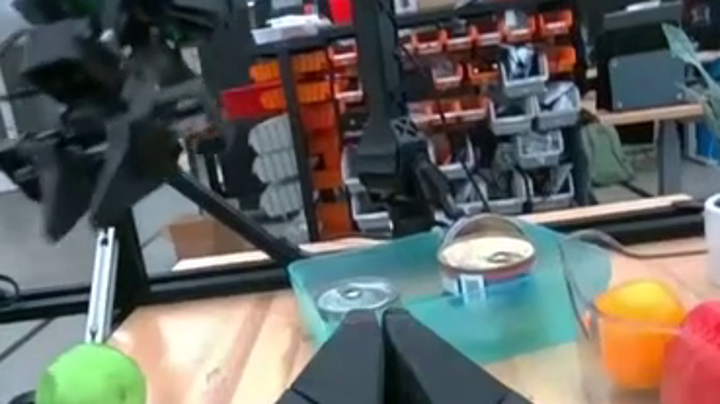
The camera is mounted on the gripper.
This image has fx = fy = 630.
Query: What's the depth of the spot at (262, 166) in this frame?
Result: 2.861 m
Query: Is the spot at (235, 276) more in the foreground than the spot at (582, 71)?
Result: yes
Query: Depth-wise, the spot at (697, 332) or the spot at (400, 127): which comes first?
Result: the spot at (697, 332)
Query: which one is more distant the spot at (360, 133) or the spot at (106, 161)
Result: the spot at (360, 133)
